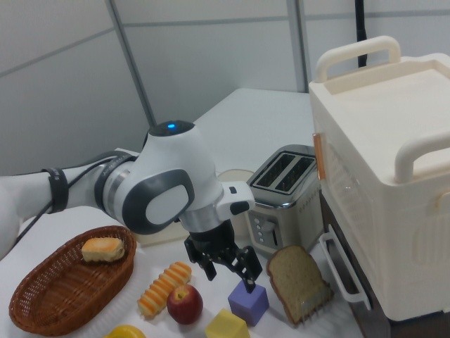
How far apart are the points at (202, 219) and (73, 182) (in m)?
0.20
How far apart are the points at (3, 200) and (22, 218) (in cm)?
7.6
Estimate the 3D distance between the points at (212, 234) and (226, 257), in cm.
6.9
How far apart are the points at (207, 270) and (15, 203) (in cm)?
41.0
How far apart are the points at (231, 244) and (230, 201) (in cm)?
9.2
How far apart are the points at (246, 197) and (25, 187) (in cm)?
32.7
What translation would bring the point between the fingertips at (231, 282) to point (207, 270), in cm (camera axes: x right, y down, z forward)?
-4.7, -2.2, 0.6
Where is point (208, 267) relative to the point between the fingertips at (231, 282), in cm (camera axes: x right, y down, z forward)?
-4.5, -2.6, 0.8
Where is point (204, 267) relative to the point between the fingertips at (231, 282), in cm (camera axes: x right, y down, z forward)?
-5.1, -2.9, 0.3
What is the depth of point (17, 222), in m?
0.51
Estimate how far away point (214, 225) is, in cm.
69.0
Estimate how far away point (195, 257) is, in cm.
82.2
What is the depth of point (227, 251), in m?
0.74
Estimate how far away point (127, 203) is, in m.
0.58
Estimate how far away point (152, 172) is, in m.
0.60
